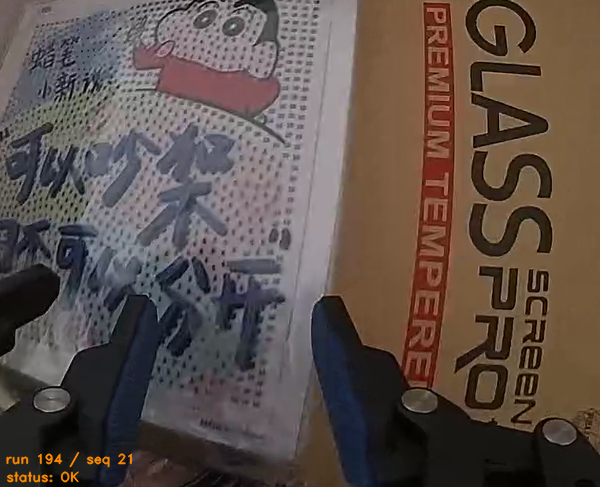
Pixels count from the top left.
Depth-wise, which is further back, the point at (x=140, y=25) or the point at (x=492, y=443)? the point at (x=140, y=25)
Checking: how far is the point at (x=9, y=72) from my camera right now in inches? 7.8 in
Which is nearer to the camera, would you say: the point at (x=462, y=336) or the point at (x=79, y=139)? the point at (x=462, y=336)
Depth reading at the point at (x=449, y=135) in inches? 6.5 in
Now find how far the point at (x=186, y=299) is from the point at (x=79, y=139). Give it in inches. 3.2 in
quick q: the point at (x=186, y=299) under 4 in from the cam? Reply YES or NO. NO
